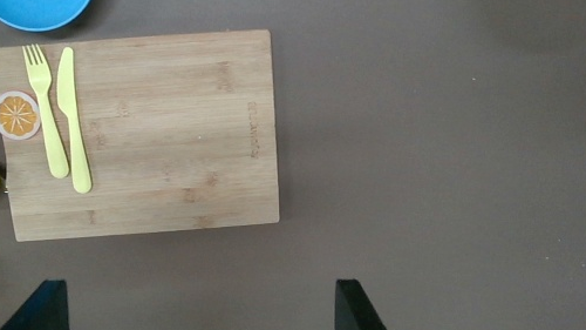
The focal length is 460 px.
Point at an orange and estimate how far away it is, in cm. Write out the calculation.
Pixel: (14, 113)
Edge pixels: (15, 91), (15, 139)
Apparent size = 139 − 91 = 48 px
True size ≈ 5.7 cm
Distance from the camera = focal length × true size ÷ apparent size = 460 × 5.7 ÷ 48 = 54.6 cm
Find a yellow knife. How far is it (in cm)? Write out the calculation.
Pixel: (67, 86)
Edge pixels: (62, 52), (81, 193)
Apparent size = √((81 − 62)² + (193 − 52)²) = 142 px
True size ≈ 16.8 cm
Distance from the camera = focal length × true size ÷ apparent size = 460 × 16.8 ÷ 142 = 54.4 cm
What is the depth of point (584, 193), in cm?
58.9
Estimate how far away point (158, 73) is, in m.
0.53
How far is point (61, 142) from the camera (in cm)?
53.4
